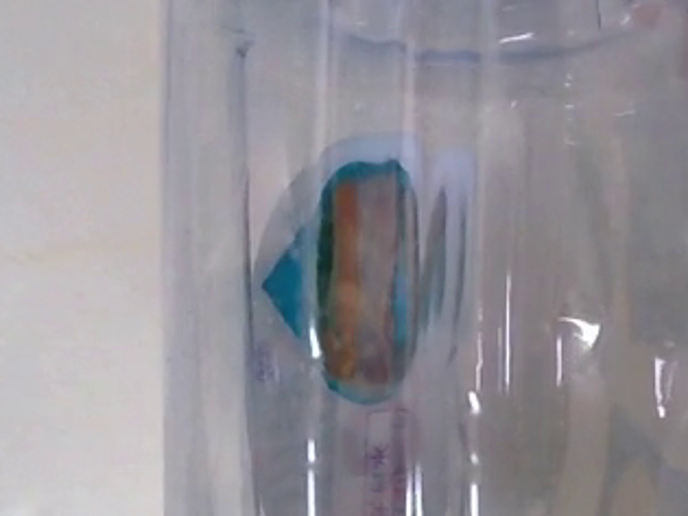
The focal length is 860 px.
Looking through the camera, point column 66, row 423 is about 179 millimeters away.
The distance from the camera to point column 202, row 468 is 168 millimeters.
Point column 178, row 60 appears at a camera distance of 184 millimeters.
